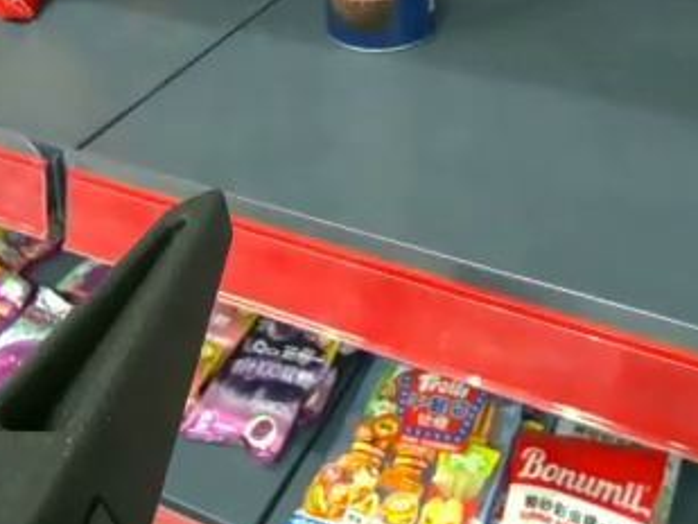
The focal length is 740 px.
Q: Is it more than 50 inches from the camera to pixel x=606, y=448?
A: No
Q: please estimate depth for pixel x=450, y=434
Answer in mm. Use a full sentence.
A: Pixel x=450, y=434 appears at a camera distance of 668 millimeters.
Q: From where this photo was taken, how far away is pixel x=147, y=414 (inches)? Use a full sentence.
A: The camera sees pixel x=147, y=414 at a depth of 3.8 inches.
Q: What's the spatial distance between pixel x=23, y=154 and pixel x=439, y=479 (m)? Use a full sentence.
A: Measured in 3D, the distance from pixel x=23, y=154 to pixel x=439, y=479 is 0.425 meters.
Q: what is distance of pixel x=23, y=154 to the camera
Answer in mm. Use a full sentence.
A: From where the picture was taken, pixel x=23, y=154 is about 377 millimeters away.
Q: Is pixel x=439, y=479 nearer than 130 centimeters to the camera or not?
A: Yes
